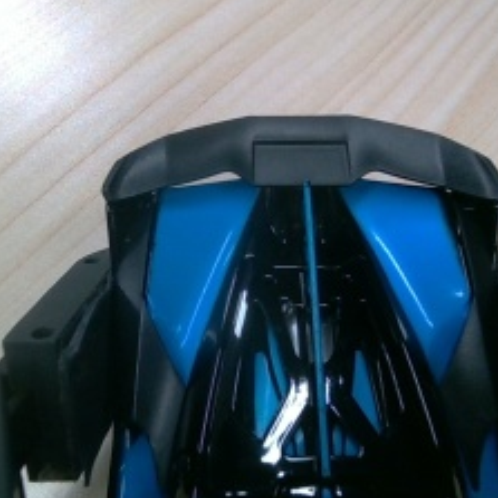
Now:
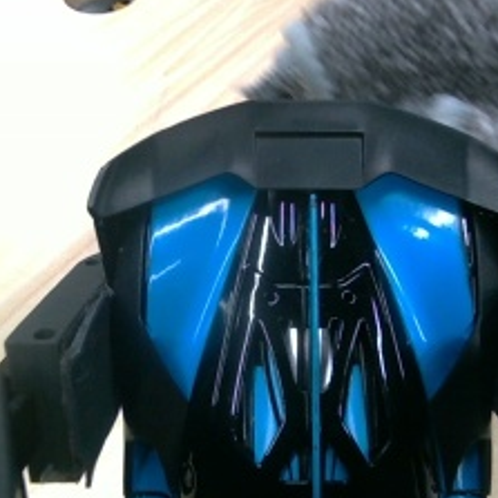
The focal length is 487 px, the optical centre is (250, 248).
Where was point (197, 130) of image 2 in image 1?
moved
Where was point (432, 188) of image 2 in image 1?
moved
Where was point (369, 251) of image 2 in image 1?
moved
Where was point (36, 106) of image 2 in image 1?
out of view
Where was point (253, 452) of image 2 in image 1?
moved
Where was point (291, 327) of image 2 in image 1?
moved
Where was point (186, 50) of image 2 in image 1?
out of view
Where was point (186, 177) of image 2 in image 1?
moved
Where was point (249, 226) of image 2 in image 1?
moved
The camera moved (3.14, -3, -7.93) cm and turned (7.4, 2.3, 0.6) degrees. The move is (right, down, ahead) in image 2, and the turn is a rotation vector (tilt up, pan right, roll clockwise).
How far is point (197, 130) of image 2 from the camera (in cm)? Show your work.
Match in image 1: it moved, so can't triangulate
Estimated depth ≈ 7.4 cm
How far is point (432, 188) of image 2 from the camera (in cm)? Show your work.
Match in image 1: it moved, so can't triangulate
Estimated depth ≈ 7.5 cm
